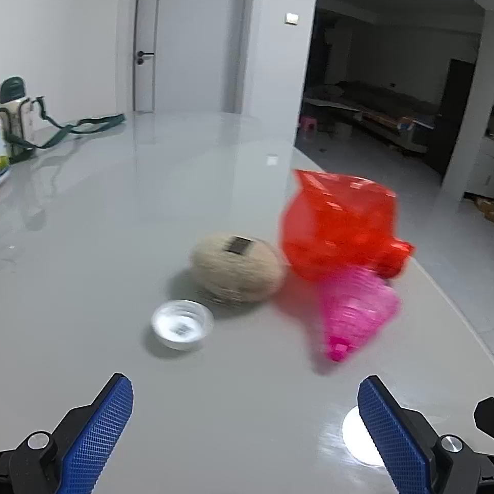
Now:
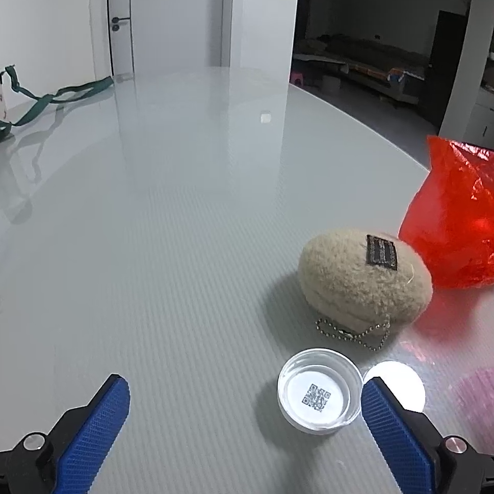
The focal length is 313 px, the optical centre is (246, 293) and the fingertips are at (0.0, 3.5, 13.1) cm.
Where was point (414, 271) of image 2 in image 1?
[259, 258]
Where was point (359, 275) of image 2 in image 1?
[216, 257]
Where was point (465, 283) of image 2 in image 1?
[322, 275]
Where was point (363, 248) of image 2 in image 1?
[225, 243]
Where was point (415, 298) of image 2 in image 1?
[254, 273]
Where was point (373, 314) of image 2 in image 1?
[224, 282]
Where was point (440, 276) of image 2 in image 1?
[305, 270]
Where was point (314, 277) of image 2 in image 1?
[193, 259]
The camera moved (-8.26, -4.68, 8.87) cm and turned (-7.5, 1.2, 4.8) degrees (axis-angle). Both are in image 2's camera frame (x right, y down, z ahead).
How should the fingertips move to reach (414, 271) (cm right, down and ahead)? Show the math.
In image 1: (259, 258)
Lens distortion: too large to triangulate
Estimated depth ≈ 14.0 cm
Right of the camera ≈ 8.4 cm
Down from the camera ≈ -1.1 cm
From the fingertips = (right, down, depth) - fingertips = (8.4, -1.1, 14.0) - (0.0, 3.5, 13.1) = (8.4, -4.6, 0.9) cm
Would the fingertips close on that exact spot? no
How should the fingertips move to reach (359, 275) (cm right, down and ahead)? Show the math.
In image 1: (216, 257)
Lens distortion: small
Corrected for the turn = (216, 257) rotated by (7.5, -1.2, -4.8) degrees = (204, 218)
Parallax in x = 204 - 359 = -155 px
Pixels from centre = 204 - 246 = -42 px
Depth = (focal length × move right - pixels from centre × move ahead) / parallax = (313 × (-8.26) - (-42) × 8.87) / (-155) = (-2585.38 - (-372.54)) / (-155) = -2212.84 / (-155) = 14.3 cm
Right of the camera ≈ 5.4 cm
Down from the camera ≈ -0.9 cm
From the fingertips = (right, down, depth) - fingertips = (5.4, -0.9, 14.3) - (0.0, 3.5, 13.1) = (5.4, -4.4, 1.2) cm
Would the fingertips close on that exact spot? no
